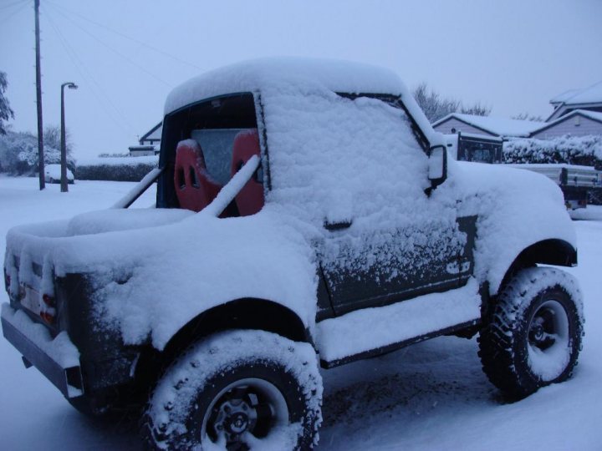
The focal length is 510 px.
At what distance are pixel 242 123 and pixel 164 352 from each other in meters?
2.06

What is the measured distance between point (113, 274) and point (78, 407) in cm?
165

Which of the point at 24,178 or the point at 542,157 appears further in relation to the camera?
the point at 24,178

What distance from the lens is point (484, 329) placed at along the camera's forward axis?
3479mm

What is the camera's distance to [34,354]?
239cm

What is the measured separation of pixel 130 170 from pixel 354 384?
1298 inches

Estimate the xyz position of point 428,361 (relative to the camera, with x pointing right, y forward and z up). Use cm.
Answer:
(107, 430, -114)

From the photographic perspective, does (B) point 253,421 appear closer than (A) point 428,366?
Yes

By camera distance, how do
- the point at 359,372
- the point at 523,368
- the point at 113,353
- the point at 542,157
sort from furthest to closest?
the point at 542,157, the point at 359,372, the point at 523,368, the point at 113,353

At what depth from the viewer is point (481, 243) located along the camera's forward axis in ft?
11.0

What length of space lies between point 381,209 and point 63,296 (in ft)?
5.52

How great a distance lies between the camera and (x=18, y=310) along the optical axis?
9.31 ft

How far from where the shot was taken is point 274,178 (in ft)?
8.39

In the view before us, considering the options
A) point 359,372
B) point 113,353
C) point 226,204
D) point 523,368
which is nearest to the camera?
point 113,353

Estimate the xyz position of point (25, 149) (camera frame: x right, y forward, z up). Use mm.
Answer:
(-23151, 43000, 6429)

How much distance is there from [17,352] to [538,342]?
418 cm

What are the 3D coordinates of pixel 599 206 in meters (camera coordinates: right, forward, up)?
(10.31, 17.70, 0.65)

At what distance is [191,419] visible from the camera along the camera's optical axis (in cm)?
217

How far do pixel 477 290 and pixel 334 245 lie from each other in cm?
121

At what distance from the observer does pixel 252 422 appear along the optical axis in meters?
2.38

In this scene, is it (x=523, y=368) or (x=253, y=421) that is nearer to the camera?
(x=253, y=421)

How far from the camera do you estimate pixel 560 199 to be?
378cm

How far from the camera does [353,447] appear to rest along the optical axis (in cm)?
294
